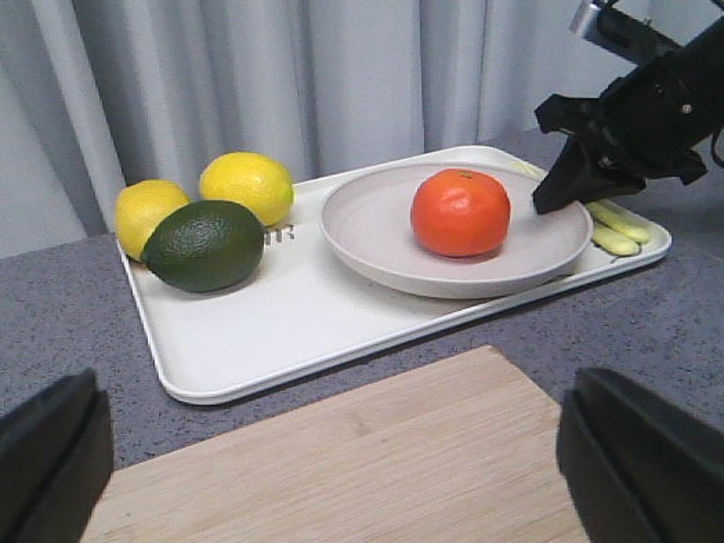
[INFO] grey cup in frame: no
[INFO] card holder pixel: no card holder in view
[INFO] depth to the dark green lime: 0.455 m
